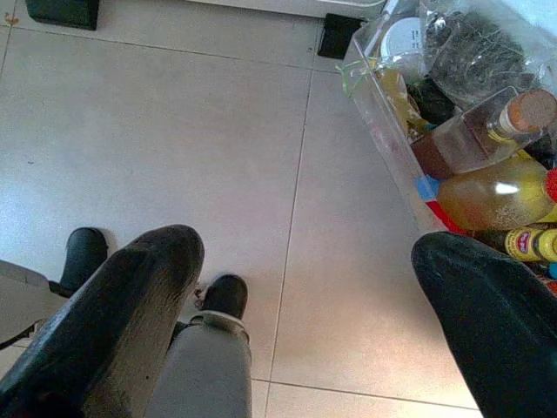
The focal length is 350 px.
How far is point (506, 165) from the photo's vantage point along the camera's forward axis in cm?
32.3

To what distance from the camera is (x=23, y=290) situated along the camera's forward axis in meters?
0.36

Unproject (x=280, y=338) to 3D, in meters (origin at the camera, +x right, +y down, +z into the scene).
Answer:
(0.003, 0.235, 0.621)

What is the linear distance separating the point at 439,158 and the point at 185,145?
439 millimetres

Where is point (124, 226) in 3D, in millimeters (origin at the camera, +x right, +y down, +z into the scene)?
(-276, 39, 628)

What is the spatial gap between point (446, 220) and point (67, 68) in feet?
2.22

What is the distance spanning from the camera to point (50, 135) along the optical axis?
2.077 feet

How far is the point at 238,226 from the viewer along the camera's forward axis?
2.081ft

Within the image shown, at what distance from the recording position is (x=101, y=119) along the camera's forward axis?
25.07 inches

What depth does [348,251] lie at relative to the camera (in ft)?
2.09

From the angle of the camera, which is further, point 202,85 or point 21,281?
point 202,85

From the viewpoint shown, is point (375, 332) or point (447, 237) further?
point (375, 332)

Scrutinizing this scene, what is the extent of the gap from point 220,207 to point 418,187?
1.164 ft

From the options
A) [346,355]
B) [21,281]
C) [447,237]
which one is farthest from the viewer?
[346,355]

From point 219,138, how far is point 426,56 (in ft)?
1.20

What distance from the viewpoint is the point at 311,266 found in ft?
2.07

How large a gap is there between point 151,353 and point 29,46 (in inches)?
30.68

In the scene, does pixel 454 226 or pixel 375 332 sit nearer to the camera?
pixel 454 226

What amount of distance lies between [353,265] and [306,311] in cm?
11.8

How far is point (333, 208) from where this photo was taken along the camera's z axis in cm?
64.2

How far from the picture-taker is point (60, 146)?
24.88 inches

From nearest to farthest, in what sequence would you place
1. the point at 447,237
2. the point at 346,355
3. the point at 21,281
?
the point at 447,237
the point at 21,281
the point at 346,355

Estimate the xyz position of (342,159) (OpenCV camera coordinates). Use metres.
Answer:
(0.117, -0.083, 0.649)
